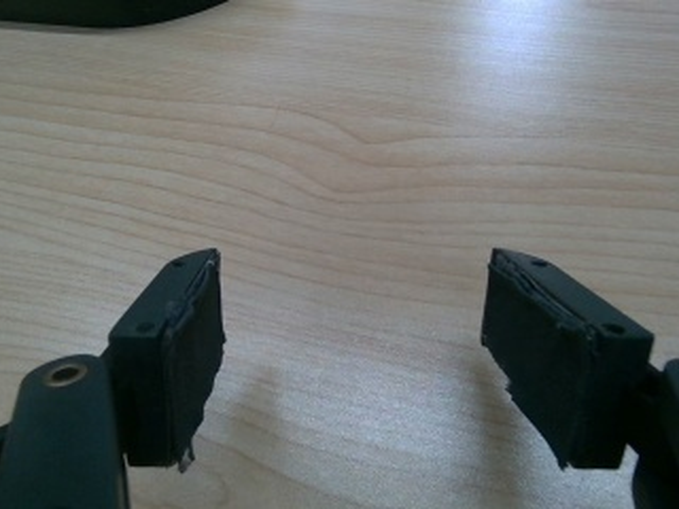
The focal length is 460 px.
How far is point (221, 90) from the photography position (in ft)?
0.630

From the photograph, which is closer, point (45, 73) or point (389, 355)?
point (389, 355)

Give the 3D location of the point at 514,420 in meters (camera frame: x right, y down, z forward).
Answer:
(0.041, 0.039, 0.110)

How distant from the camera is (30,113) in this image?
0.193 metres

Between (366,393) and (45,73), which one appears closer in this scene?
(366,393)

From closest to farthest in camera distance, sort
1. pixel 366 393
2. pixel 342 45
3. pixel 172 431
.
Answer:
pixel 172 431 < pixel 366 393 < pixel 342 45

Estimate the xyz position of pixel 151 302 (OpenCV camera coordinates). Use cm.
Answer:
(-3.1, 0.8, 7.4)

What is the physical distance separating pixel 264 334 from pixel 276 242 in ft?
0.102

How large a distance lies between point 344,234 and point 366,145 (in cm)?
4.1

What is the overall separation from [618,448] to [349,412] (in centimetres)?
5.9

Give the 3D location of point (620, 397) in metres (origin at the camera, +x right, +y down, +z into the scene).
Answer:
(0.040, 0.021, 0.068)

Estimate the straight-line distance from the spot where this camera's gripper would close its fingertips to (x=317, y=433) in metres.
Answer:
0.038

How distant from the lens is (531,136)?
16.4cm

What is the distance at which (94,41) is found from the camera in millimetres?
225

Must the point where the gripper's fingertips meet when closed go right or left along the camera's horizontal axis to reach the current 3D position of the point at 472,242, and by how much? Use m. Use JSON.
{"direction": "right", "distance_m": 0.037}

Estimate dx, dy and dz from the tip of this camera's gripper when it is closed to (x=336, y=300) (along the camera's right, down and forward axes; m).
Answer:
(-0.003, 0.007, 0.019)

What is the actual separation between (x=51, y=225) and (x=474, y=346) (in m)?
0.143

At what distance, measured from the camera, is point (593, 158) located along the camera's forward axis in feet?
0.514

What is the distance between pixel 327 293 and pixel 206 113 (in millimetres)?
99

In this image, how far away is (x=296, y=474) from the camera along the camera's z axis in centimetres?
10.6

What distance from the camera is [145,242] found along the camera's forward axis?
14.8 centimetres

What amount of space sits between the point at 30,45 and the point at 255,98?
140 millimetres

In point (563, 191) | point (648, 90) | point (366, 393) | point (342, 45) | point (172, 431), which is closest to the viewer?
point (172, 431)

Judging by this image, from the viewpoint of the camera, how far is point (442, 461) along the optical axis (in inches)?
4.17

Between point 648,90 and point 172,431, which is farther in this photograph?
point 648,90

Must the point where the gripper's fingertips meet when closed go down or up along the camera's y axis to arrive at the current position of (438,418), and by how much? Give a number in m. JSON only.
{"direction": "down", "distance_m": 0.033}

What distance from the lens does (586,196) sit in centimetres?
14.8
